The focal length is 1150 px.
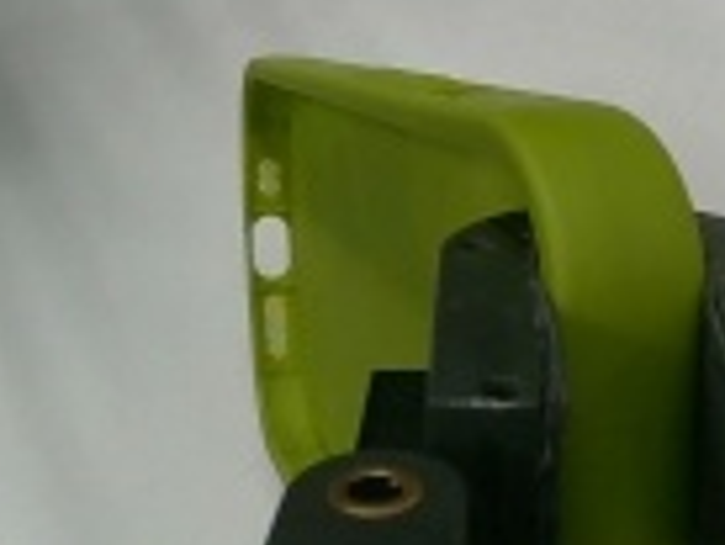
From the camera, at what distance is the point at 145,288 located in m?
0.32

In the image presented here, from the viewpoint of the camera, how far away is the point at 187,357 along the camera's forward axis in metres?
0.31

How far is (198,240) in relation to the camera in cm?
32.7

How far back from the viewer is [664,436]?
0.287 ft

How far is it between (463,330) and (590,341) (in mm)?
10

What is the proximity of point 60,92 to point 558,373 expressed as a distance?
323 millimetres

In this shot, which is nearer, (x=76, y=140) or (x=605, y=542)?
(x=605, y=542)

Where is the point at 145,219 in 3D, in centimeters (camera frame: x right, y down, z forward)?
(-6.1, -1.5, 33.9)

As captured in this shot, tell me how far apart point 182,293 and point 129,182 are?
0.05 m

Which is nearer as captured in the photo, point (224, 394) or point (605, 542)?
point (605, 542)

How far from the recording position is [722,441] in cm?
8.2

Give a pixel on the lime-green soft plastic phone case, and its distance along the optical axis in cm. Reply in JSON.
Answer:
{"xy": [553, 209], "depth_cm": 8.7}

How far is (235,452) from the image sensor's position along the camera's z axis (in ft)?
0.94

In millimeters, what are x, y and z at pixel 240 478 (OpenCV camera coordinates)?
(-28, 49, 280)

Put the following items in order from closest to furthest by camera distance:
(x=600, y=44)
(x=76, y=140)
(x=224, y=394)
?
(x=224, y=394)
(x=600, y=44)
(x=76, y=140)

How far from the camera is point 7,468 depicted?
0.30 metres

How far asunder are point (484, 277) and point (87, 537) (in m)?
0.22

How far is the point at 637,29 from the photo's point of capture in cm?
31.8
